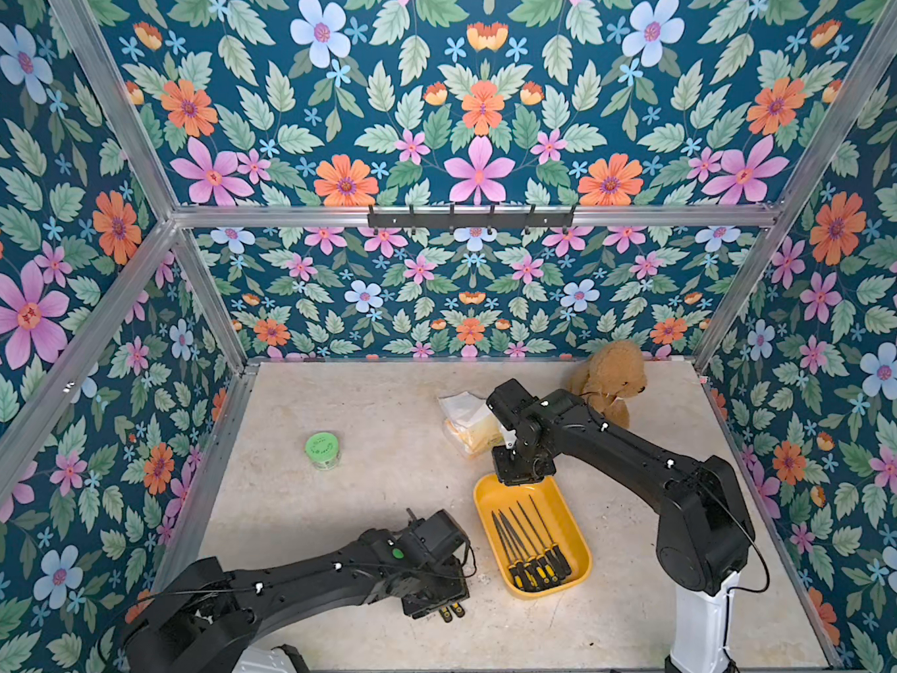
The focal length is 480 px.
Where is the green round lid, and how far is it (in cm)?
(323, 448), 100.5 cm
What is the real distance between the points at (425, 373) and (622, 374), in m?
0.475
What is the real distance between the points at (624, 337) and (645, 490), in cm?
74.5
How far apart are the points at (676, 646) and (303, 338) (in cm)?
100.2
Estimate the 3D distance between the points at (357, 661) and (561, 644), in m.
0.344
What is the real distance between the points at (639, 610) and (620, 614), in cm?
3.6
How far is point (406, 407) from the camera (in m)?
1.142
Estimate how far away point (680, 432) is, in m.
1.103
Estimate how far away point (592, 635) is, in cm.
82.2
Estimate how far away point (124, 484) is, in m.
0.853
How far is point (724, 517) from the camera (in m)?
0.544
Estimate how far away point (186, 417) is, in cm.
105.3
